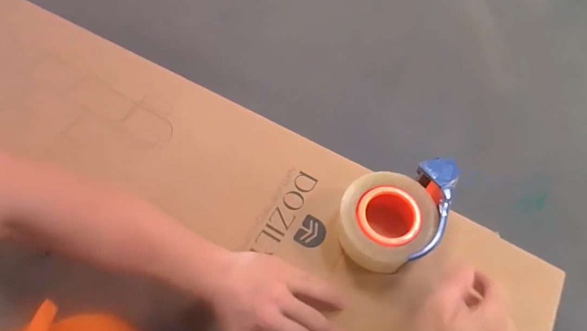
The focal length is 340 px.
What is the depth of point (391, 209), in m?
0.385
